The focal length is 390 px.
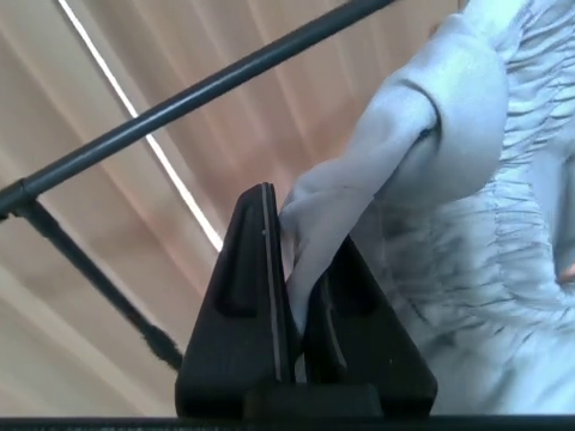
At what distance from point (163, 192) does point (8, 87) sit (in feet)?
0.96

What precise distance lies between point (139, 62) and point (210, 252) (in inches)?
15.58

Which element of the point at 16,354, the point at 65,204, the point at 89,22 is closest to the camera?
the point at 89,22

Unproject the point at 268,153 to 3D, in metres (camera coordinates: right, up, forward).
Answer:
(-0.037, 0.116, 0.734)

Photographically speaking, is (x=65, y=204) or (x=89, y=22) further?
(x=65, y=204)

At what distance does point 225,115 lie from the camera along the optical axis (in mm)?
666

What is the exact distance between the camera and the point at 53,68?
55.7 cm

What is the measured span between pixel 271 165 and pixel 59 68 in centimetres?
38.7

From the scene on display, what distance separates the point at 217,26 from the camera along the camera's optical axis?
1.905ft

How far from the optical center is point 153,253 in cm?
82.3

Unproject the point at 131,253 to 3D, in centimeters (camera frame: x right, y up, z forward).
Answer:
(-32.9, -7.8, 79.3)

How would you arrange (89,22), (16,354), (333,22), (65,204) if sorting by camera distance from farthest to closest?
(16,354)
(65,204)
(89,22)
(333,22)

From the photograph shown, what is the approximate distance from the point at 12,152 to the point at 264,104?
1.380ft

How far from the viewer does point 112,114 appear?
1.993ft

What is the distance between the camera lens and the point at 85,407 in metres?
1.02

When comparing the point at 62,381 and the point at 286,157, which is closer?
the point at 286,157

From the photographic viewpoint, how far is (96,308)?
85.0cm

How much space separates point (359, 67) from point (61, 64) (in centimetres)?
47.7

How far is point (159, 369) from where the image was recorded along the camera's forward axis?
1020 mm

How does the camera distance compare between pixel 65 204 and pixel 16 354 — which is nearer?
pixel 65 204

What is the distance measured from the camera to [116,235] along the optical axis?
0.76m

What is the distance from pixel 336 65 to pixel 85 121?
42.7 cm

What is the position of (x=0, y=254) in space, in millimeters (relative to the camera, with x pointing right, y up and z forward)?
(-547, -74, 693)
